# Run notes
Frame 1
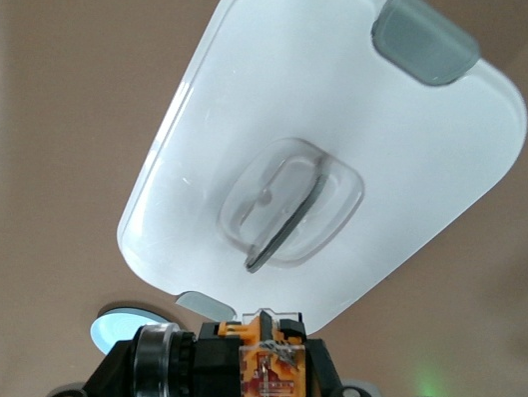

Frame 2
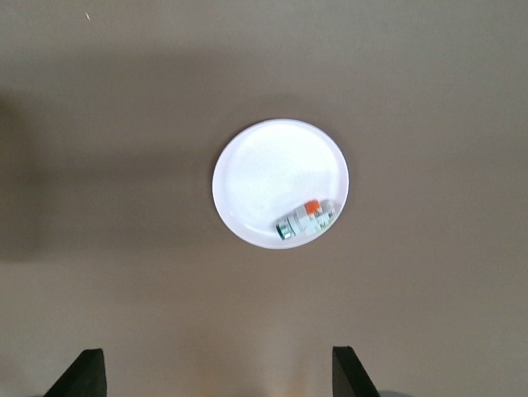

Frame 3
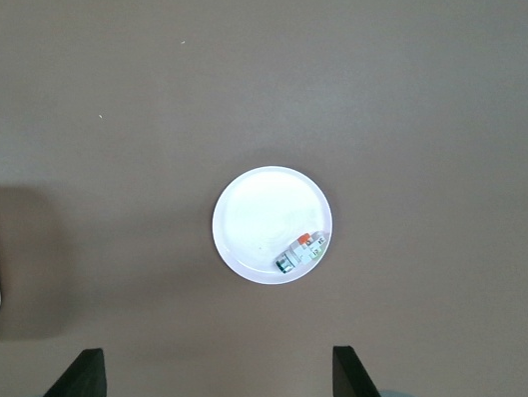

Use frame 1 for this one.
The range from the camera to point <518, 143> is 27 cm.
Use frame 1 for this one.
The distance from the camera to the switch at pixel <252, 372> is 14 cm.
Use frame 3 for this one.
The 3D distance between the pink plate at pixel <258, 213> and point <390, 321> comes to 29 cm.
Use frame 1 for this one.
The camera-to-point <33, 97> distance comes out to 45 cm.
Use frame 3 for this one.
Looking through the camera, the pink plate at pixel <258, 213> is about 61 cm away.
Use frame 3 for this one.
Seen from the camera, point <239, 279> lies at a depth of 62 cm.
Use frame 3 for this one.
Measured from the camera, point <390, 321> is 64 cm away.
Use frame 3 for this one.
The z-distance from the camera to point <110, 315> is 62 cm.
